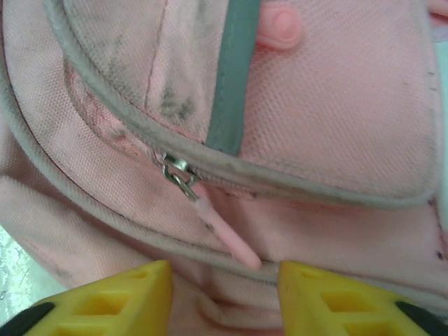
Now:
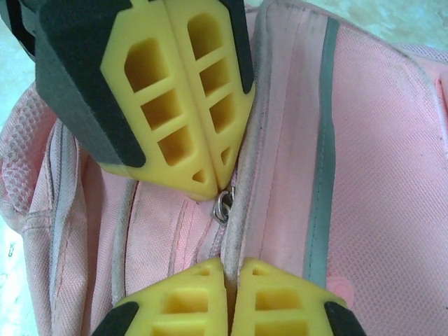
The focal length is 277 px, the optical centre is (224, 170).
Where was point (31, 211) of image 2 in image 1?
out of view
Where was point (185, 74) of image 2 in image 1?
out of view
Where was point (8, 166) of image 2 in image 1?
out of view
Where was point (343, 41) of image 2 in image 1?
out of view
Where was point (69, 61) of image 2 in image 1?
moved
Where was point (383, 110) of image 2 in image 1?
out of view
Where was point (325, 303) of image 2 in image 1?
on the gripper
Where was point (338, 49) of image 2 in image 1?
out of view
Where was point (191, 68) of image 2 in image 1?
out of view
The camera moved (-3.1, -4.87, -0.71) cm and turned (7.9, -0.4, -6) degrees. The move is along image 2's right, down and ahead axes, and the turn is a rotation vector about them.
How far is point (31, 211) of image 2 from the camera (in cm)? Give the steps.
In image 1: out of view, so can't triangulate
Depth by eye: about 11.0 cm
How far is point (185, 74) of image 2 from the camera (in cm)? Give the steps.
In image 1: out of view, so can't triangulate
Depth by eye: about 7.1 cm
